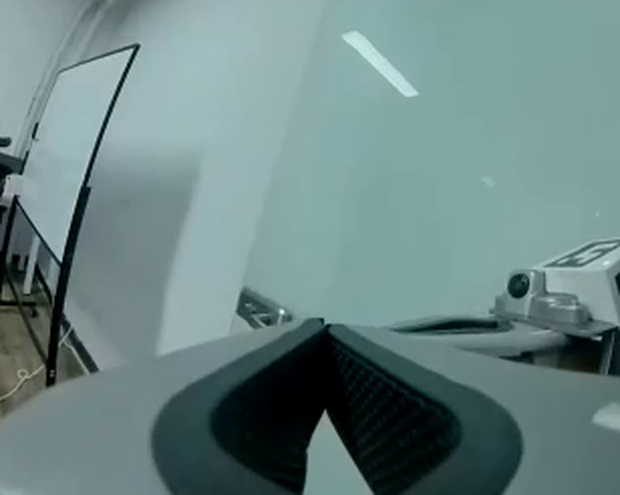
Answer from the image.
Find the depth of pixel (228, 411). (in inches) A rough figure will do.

3 in.

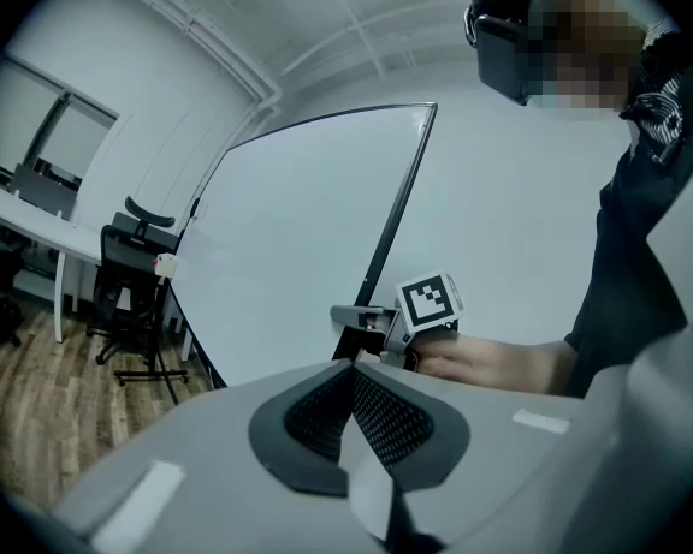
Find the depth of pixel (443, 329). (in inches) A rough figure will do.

8 in.

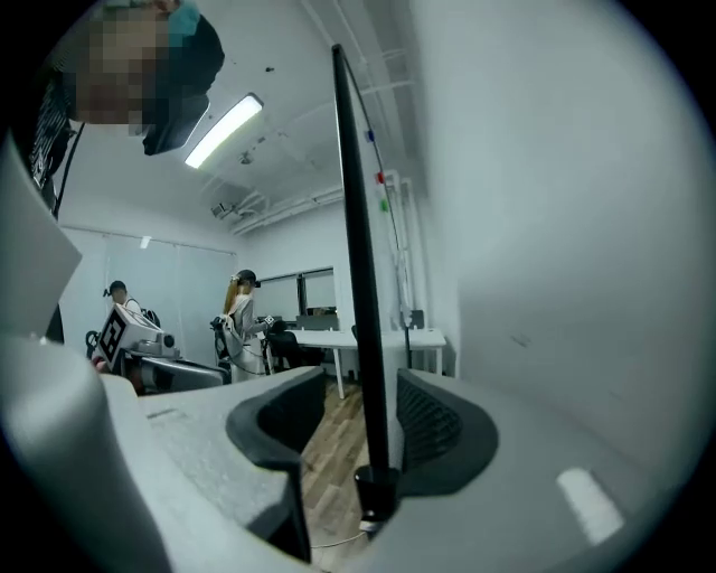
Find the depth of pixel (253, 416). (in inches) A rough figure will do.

2 in.

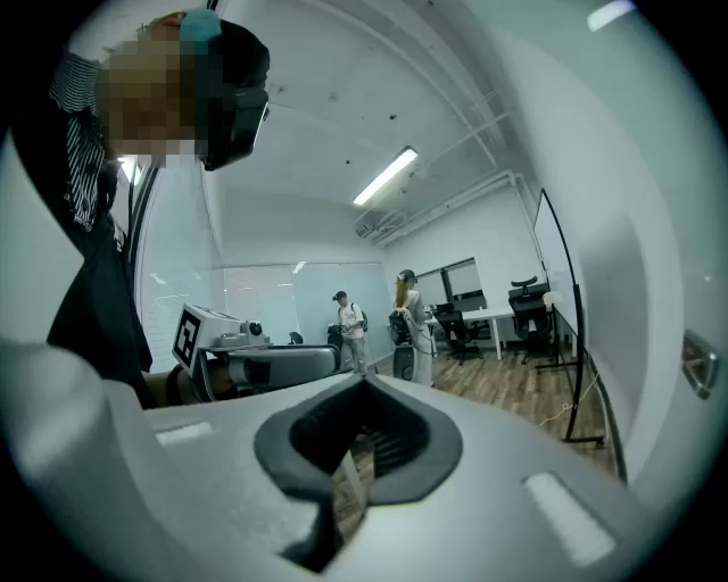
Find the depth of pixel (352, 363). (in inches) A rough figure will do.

117 in.

